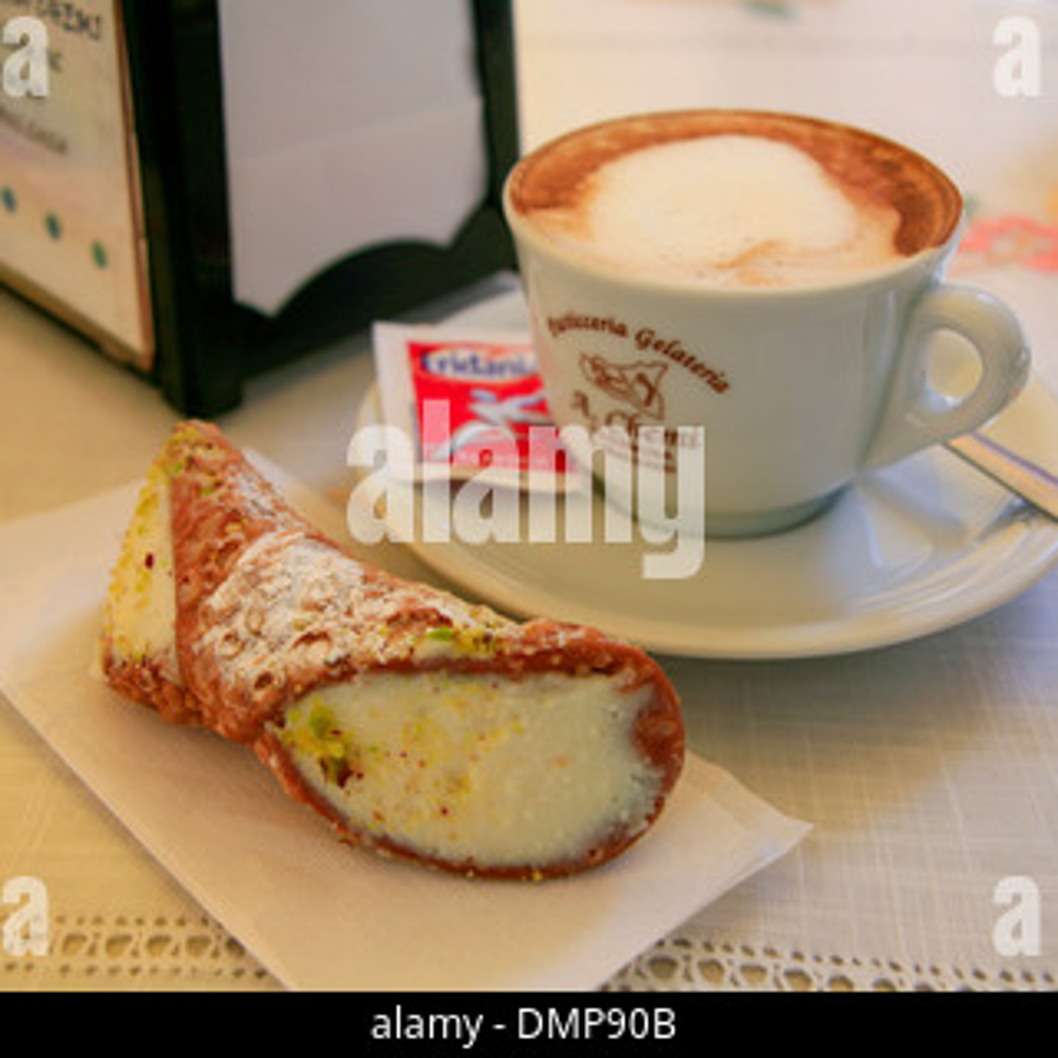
Query: Please report the distance between the lens and the metal teaspoon located at (1053, 494). Use centimeters. No need to be exact. Reply in plain English.
Result: The metal teaspoon located at (1053, 494) appears at a camera distance of 45 cm.
Query: Estimate, in the real 3D scene, the distance from the metal teaspoon located at (1053, 494) to the white paper napkin located at (279, 838). Use centimeters. No need to be exact. Reply in plain English.
Result: Measured in 3D, the distance from the metal teaspoon located at (1053, 494) to the white paper napkin located at (279, 838) is 18 cm.
Query: In the actual world, the cappuccino cup located at (748, 309) is how far from the cannoli pastry located at (381, 682) in centimeters? No need to be exact. Reply in plain English.
Result: In the real scene, the cappuccino cup located at (748, 309) and the cannoli pastry located at (381, 682) are separated by 11 cm, point to point.
Query: Please give distance of point (150, 844) from the white saucer located at (791, 576). Use centimeters. No need to be exact. Reply in plain English.
Result: A straight line from point (150, 844) to the white saucer located at (791, 576) would be 14 cm long.
